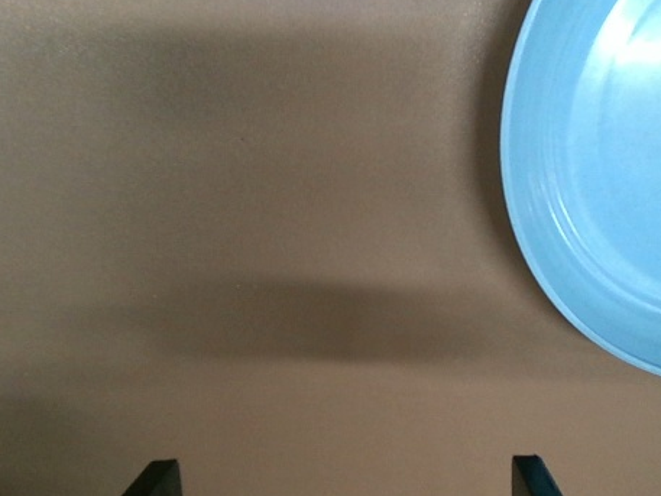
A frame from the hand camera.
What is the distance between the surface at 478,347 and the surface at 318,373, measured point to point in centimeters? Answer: ~6.9 cm
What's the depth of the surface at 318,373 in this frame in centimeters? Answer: The depth is 24.4 cm.
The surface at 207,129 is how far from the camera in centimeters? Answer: 21.4 cm, roughly.
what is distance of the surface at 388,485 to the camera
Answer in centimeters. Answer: It's 26.0 cm away.
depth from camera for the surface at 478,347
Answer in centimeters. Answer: The camera is 23.0 cm from the surface at 478,347.
